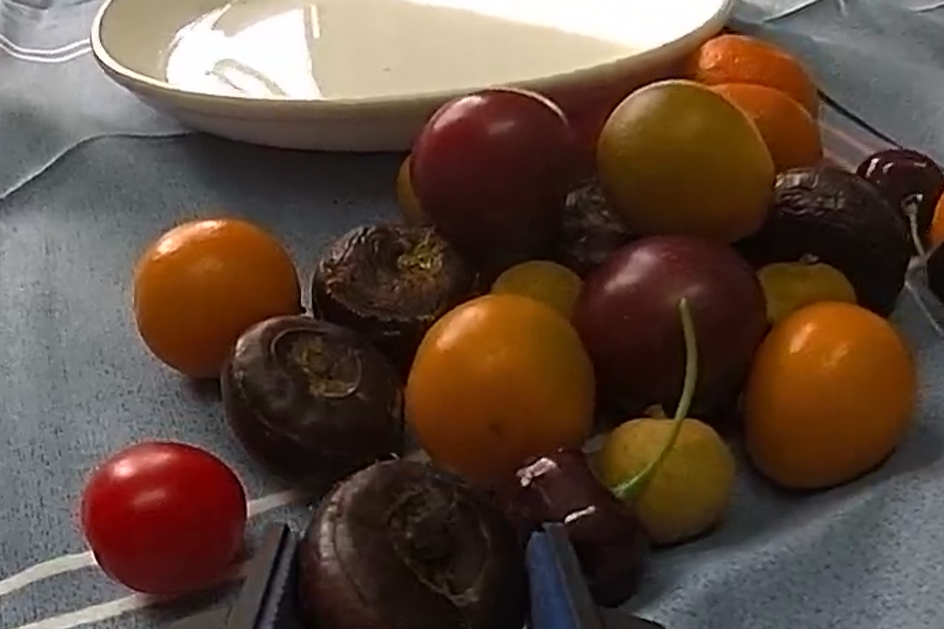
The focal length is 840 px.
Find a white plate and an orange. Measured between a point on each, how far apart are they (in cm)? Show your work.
White plate: at (334, 23), depth ≈ 34.6 cm
Orange: at (219, 276), depth ≈ 18.6 cm
Difference across the image ≈ 12.4 cm
Depth difference = 34.6 - 18.6 = 16.0 cm
Distance = √(difference across the image² + depth difference²) = √(12.4² + 16.0²) = 20.2 cm
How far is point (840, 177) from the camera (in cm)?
18.4
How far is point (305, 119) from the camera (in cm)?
23.3
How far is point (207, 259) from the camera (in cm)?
18.6
